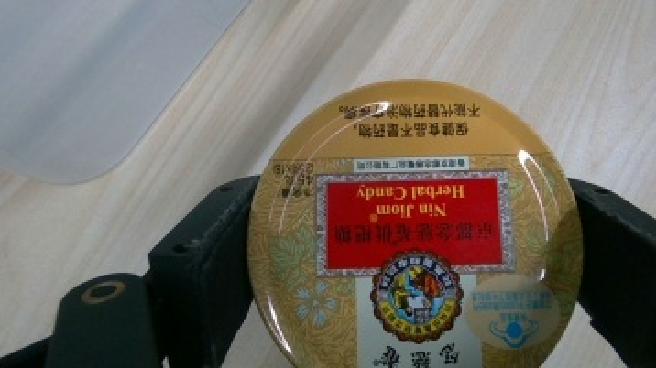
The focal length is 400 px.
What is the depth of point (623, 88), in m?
0.175
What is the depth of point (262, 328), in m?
0.147
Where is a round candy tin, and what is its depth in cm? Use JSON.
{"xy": [416, 237], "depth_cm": 7.6}
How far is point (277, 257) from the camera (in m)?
0.075
